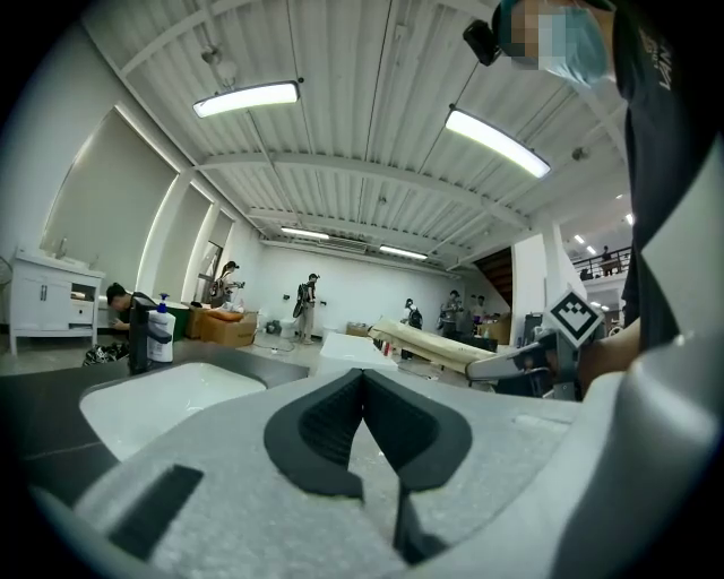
How far does the camera sit from the point at [449, 150] in feet?
5.2
How far does the camera sit from the point at [503, 374] in feet?
0.5
Identify whichever of the point at [365, 208] and the point at [387, 193] lies farther from the camera.
point at [365, 208]
Say the depth of the point at [410, 364]. I need it in feet.
11.4
Tell me how far into the scene the point at [494, 376] sits, measured from the camera. I need it in feet.
0.5
camera to the point at [379, 205] distance pls
I need it in feet.
9.9
